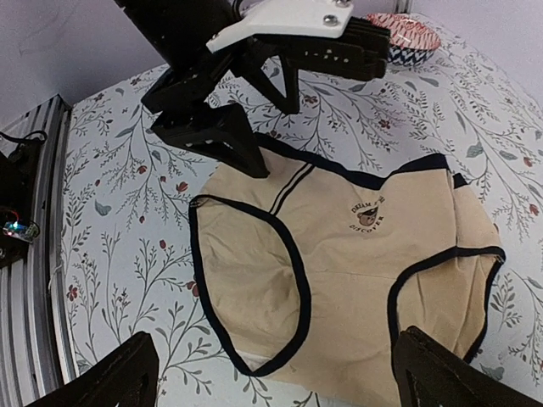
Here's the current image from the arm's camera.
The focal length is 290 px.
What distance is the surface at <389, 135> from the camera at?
Around 28.8 centimeters
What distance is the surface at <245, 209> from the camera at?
Around 25.0 centimeters
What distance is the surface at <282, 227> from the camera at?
Around 23.6 centimeters
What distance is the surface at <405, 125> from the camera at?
Around 29.5 centimeters
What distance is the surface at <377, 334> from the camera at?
Around 18.8 centimeters
